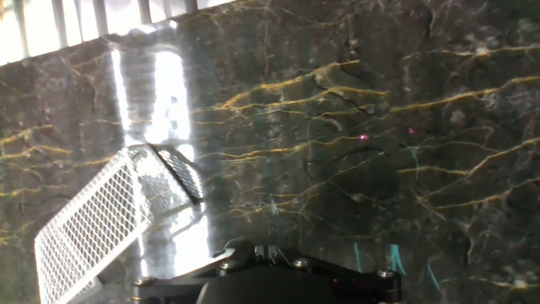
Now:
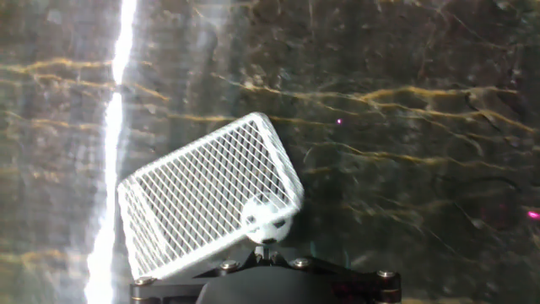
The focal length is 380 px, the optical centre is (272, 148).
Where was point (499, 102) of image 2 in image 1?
[345, 75]
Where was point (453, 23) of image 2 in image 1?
[282, 15]
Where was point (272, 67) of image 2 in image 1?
[142, 100]
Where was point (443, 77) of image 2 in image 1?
[287, 67]
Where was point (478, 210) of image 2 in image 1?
[355, 184]
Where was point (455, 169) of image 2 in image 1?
[322, 150]
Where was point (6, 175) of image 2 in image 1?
out of view
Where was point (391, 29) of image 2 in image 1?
[230, 37]
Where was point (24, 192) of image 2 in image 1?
out of view
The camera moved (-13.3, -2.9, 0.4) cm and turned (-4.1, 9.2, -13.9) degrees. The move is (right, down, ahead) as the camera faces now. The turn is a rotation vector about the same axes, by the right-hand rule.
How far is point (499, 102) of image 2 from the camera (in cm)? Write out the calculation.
Match in image 1: (345, 75)
Lens distortion: small
Without the rotation = (345, 75) rotated by (4.1, -9.2, 13.9) degrees = (303, 61)
Parallax in x = 303 - 499 = -196 px
Pixels from centre = 303 - 272 = 31 px
Depth = (focal length * move right - pixels from centre * move ahead) / parallax = (380 * (-13.3) - 31 * 0.4) / (-196) = (-5054 - 12.4) / (-196) = -5066.4 / (-196) = 25.8 cm
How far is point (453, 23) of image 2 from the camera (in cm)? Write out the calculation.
Match in image 1: (282, 15)
Lens distortion: small
Without the rotation = (282, 15) rotated by (4.1, -9.2, 13.9) degrees = (257, -17)
Parallax in x = 257 - 453 = -196 px
Pixels from centre = 257 - 272 = -15 px
Depth = (focal length * move right - pixels from centre * move ahead) / parallax = (380 * (-13.3) - (-15) * 0.4) / (-196) = (-5054 - (-6)) / (-196) = -5048 / (-196) = 25.8 cm
